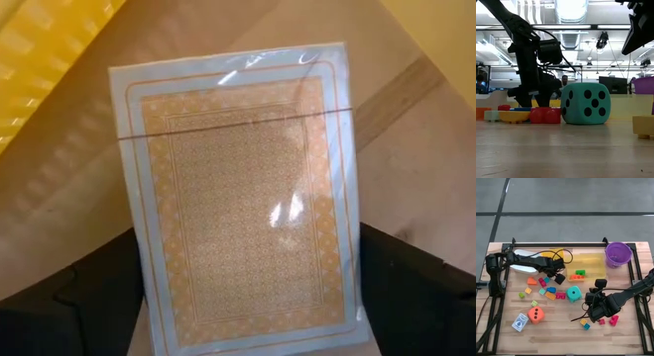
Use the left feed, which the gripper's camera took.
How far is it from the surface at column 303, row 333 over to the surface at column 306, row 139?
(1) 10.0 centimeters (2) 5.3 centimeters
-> 2
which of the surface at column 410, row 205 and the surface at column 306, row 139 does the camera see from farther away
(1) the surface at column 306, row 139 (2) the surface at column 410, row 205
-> 2
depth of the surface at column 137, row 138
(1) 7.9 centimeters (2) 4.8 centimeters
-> 1
